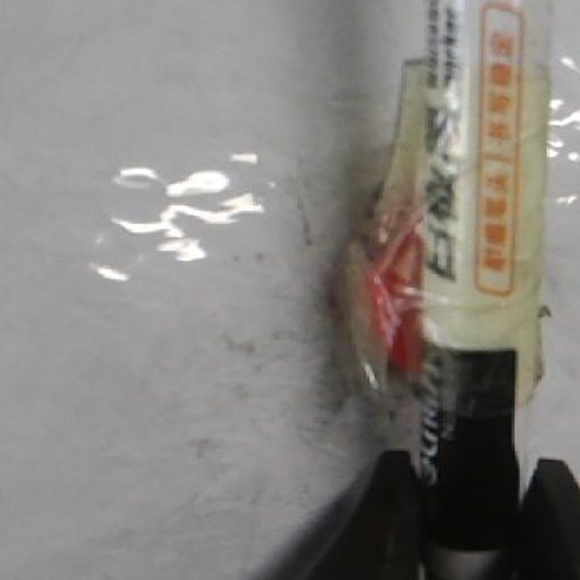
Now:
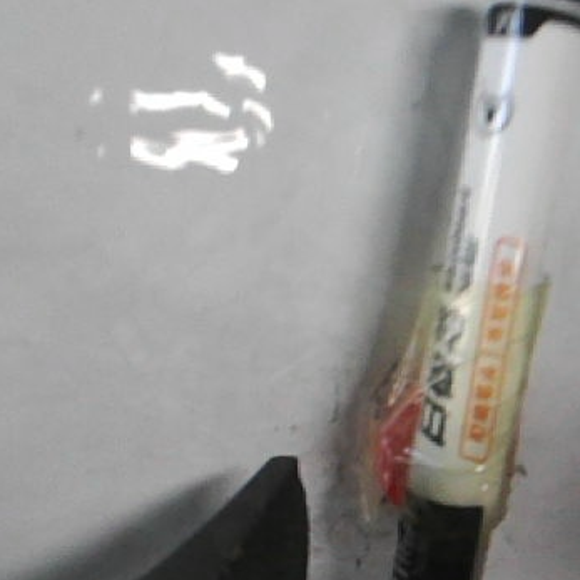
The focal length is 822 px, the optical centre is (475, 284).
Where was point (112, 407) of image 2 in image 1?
[13, 245]
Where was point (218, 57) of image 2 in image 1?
out of view
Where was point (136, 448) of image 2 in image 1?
[60, 296]
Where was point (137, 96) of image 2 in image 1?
out of view
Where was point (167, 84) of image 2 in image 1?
out of view
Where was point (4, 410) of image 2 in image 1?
out of view
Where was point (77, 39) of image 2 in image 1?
out of view
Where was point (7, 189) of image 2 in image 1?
out of view
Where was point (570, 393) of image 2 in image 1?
out of view
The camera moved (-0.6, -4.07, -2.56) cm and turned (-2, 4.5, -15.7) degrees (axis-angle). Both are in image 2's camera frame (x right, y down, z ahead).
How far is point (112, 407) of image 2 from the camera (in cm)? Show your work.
Same point in image 1: (13, 245)
Lens distortion: small
Without the rotation = (13, 245) rotated by (2, -4.5, 15.7) degrees = (-44, 74)
Shift in y = 74 - 407 = -333 px
Pixels from centre = 74 - 284 = -210 px
Depth = (focal length * move down - pixels from centre * move ahead) / shift = (822 * (-4.07) - (-210) * (-2.56)) / (-333) = (-3345.54 - 537.6) / (-333) = -3883.14 / (-333) = 11.7 cm
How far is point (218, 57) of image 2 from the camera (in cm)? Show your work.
Same point in image 1: out of view, so can't triangulate
Depth by eye ~ 11.2 cm
